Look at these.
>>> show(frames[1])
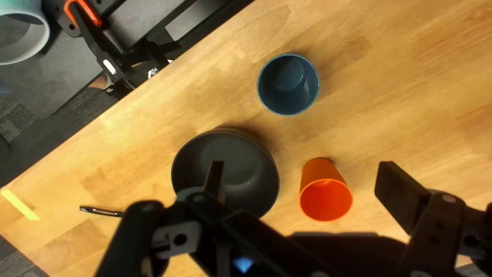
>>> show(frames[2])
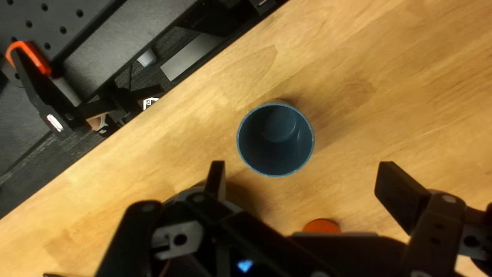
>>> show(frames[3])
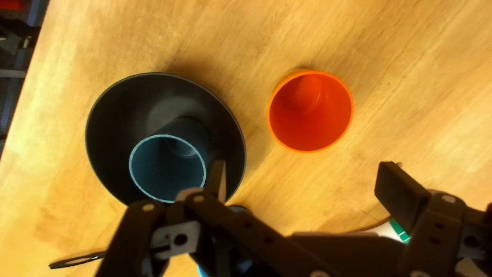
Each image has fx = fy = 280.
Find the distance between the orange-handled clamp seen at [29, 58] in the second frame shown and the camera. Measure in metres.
Around 0.281 m.
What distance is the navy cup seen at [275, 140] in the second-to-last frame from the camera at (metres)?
The camera is 0.367 m from the navy cup seen at [275, 140] in the second-to-last frame.
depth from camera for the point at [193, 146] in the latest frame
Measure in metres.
Somewhere near 0.271 m.
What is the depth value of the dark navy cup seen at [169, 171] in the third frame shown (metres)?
Approximately 0.340 m.
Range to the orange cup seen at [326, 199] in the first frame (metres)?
I'd say 0.461 m.
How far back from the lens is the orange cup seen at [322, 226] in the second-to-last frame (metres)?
Depth: 0.378 m.
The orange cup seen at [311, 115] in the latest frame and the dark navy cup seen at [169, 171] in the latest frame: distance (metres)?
I'd say 0.182 m.
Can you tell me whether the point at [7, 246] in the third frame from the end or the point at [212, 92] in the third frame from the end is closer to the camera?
The point at [212, 92] in the third frame from the end is closer.
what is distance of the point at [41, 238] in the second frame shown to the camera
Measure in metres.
Close to 0.472 m.
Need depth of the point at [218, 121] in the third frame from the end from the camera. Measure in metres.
Estimated at 0.469 m.
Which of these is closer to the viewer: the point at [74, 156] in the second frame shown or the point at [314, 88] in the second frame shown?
The point at [314, 88] in the second frame shown, it seems.
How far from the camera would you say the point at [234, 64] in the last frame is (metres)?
Estimated at 0.323 m.
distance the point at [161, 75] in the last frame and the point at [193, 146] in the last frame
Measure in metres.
roughly 0.074 m
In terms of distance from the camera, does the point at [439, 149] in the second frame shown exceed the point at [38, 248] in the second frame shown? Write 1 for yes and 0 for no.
0
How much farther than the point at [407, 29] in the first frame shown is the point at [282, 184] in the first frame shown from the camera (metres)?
0.124 m farther.
